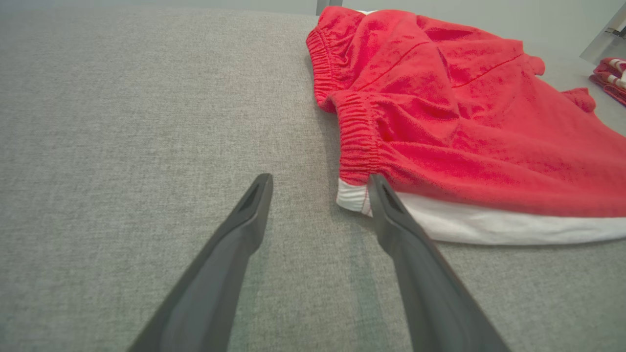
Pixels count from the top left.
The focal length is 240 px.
Can you tell how far the point at 412,32 is from the camera?
=> 176 millimeters.
Can you tell how far the point at 139,36 is from the camera?
=> 212 millimeters.
Can you tell how far the point at 202,77 is from the camera?
=> 180 millimeters.
